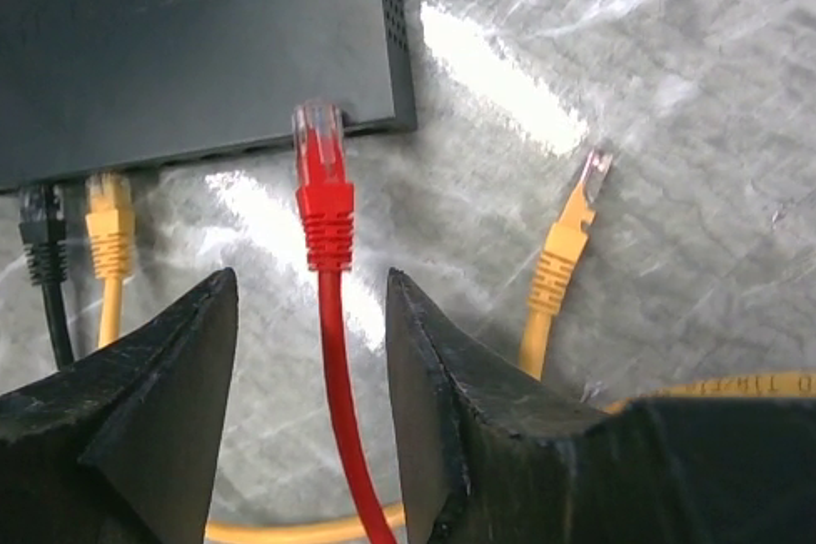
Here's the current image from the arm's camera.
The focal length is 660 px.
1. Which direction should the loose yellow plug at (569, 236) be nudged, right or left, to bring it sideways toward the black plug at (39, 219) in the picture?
left
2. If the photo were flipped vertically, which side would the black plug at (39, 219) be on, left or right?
left
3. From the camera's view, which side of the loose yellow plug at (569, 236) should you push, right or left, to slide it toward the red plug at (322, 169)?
right
